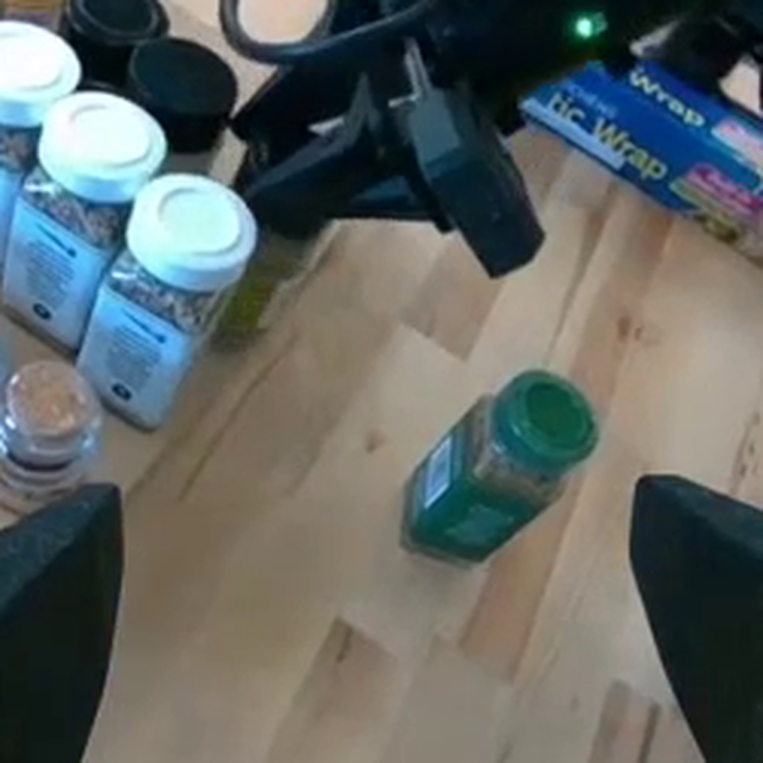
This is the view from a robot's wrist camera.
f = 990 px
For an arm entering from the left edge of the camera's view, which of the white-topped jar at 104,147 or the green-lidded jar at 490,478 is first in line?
The white-topped jar
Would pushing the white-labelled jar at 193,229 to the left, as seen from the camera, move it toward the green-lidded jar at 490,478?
No
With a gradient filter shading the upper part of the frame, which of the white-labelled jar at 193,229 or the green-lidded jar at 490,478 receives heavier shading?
The white-labelled jar
